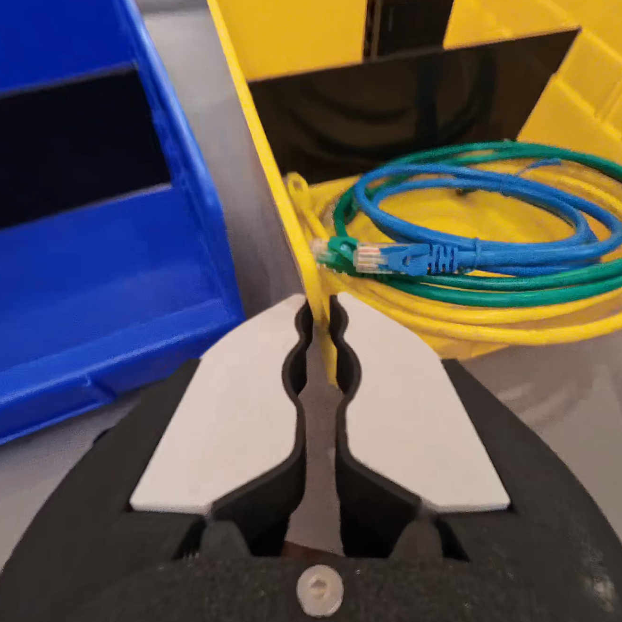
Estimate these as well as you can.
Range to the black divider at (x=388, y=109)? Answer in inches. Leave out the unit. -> 8.9
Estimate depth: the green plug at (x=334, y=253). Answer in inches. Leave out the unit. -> 5.8
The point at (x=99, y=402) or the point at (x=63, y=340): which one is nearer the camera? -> point at (x=99, y=402)
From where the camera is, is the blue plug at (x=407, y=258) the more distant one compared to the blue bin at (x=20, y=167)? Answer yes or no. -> No.
